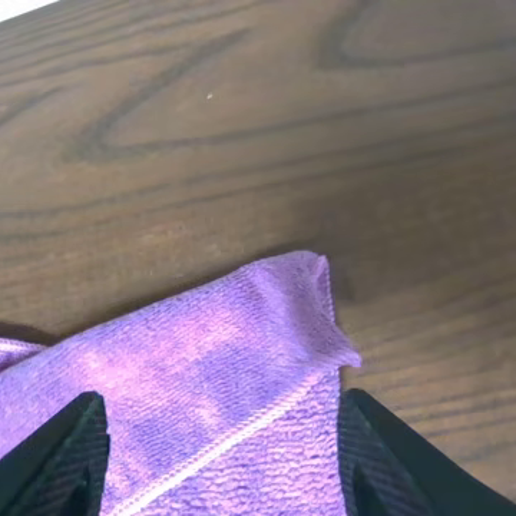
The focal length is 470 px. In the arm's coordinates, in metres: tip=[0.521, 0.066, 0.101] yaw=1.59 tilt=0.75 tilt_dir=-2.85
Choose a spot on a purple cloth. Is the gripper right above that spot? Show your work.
Purple cloth: at (209, 367)
Spot straight below the gripper: (270, 412)
Error right in the image ≈ -0.024 m
Error up in the image ≈ 0.016 m
Image right, in the arm's axes = (cos(yaw), sin(yaw)) = (cos(1.59), sin(1.59)) = (-0.019, 1.000)
Image up, in the arm's axes = (-sin(yaw), cos(yaw)) = (-1.000, -0.019)
Move = error right * image right + error up * image up = -0.024 * (-0.019, 1.000) + 0.016 * (-1.000, -0.019) = (-0.016, -0.024) m
Goal = tip + move = (0.521, 0.066) + (-0.016, -0.024) = (0.505, 0.042) m
Length of the move = sqrt((-0.016)^2 + (-0.024)^2) = 0.029 m
Lined up (within 0.02 m)? 0.029 >= 0.02, so no
